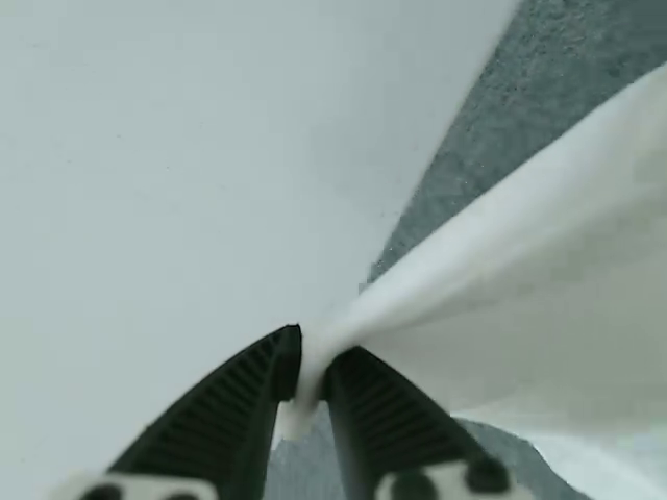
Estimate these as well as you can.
Input: I need to know if the spot at pixel 631,28 is closer than 20 inches to the camera. Answer yes or no.
Output: Yes.
Input: How far does the spot at pixel 631,28 sit from the spot at pixel 356,104 (inches)? A rough figure will do. Number only.
Output: 6
Input: Range to the spot at pixel 369,158 (inches)? A rough figure will do. Number only.
Output: 13
Input: Pick the farther one: the spot at pixel 265,142 or the spot at pixel 158,445.
Output: spot at pixel 265,142
Input: What is the depth value of the spot at pixel 190,168 (inches)? A rough figure will do. Number only.
Output: 12
Input: depth from camera for the spot at pixel 356,104
In inches, please. A rough figure will do. Number only.
Output: 12
